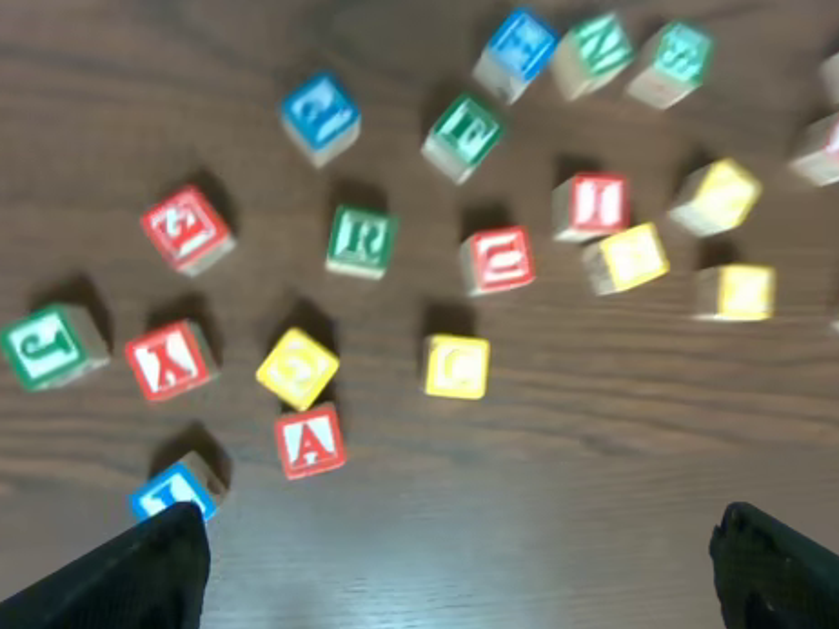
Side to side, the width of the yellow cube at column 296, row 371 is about 30 mm.
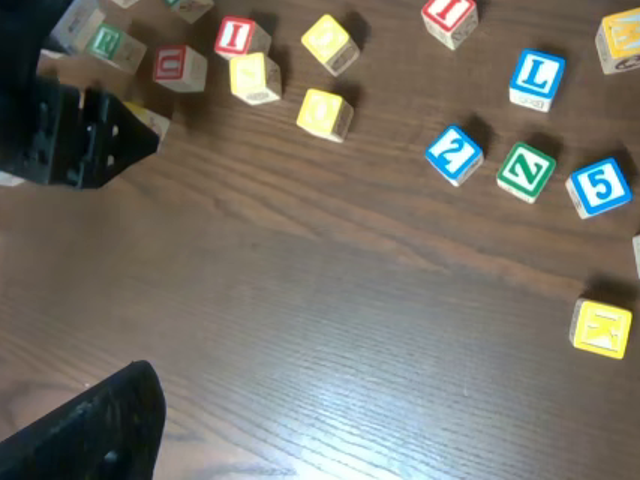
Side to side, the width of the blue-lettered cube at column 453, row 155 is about 33 mm.
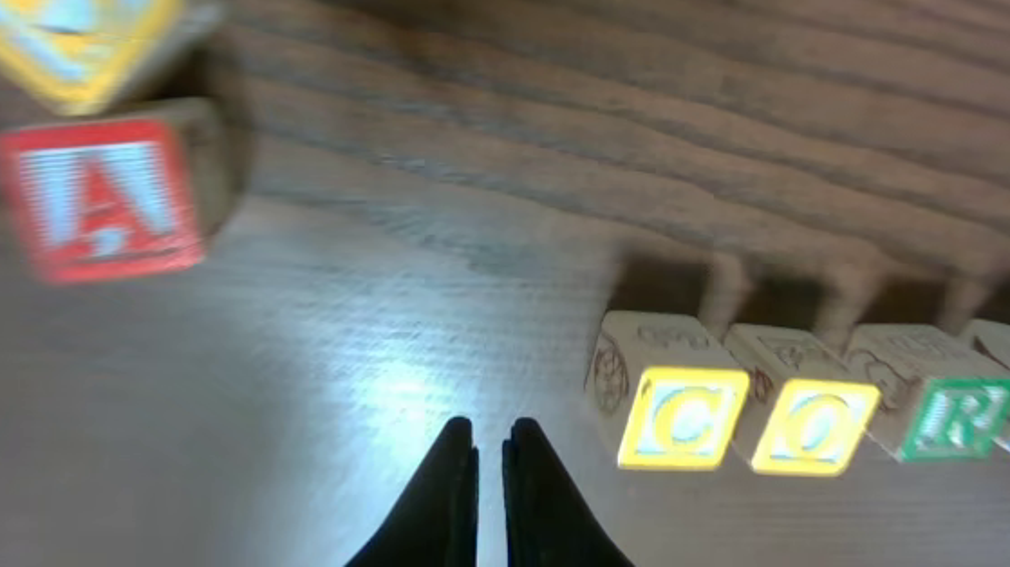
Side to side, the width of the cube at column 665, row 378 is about 43 mm.
